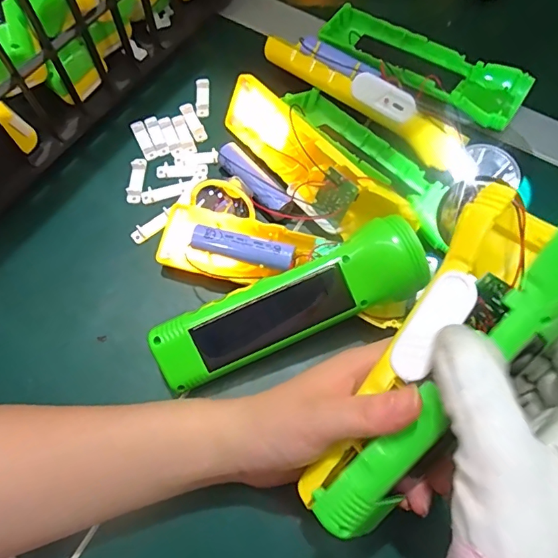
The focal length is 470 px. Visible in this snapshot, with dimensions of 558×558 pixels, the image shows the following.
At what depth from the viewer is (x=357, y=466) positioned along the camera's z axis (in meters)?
0.194

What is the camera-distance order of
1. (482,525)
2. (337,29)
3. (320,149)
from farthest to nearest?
(337,29) > (320,149) > (482,525)

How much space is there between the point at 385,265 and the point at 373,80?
0.140m

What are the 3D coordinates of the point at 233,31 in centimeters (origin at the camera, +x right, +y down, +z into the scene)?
(-3.8, -20.4, 38.6)

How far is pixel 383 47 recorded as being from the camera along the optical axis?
394mm

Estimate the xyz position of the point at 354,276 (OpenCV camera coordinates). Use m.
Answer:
(0.044, -0.001, 0.270)

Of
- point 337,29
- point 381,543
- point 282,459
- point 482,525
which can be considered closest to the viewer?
point 482,525

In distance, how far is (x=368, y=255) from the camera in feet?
0.884

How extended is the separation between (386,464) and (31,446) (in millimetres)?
166

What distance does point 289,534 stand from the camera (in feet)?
0.839

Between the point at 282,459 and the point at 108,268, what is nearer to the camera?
the point at 282,459

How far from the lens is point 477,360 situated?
166 mm

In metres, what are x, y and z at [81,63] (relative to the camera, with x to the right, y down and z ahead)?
(-0.143, -0.156, 0.340)

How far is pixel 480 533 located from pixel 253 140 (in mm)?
282

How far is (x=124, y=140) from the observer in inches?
14.03

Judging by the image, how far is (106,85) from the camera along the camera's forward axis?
0.363m

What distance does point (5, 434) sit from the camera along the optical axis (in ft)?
0.749

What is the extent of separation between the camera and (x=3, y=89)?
0.286 metres

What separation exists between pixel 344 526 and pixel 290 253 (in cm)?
15.1

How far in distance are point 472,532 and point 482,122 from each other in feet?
0.932

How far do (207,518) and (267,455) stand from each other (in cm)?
7.9

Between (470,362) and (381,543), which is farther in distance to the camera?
(381,543)
